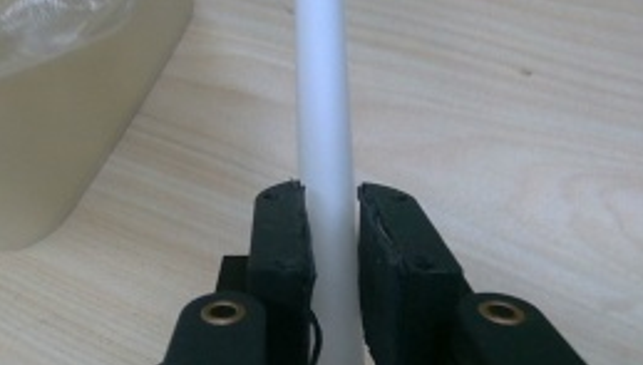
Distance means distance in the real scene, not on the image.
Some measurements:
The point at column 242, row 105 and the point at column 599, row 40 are 139 millimeters apart.
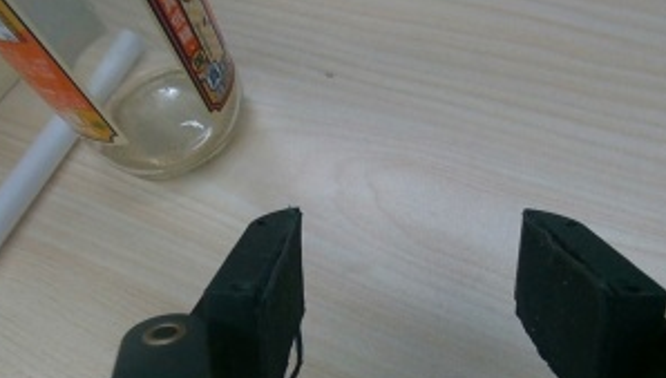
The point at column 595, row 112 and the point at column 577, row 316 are 136 millimeters apart.
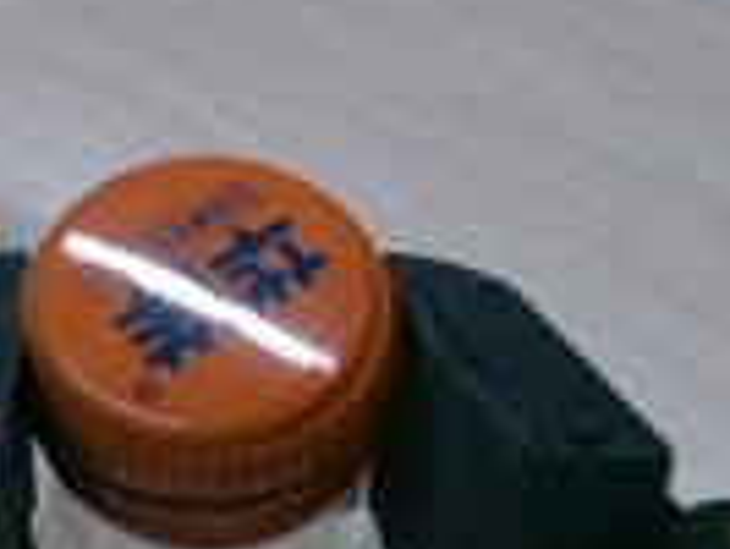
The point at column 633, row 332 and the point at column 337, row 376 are 264 millimeters apart.
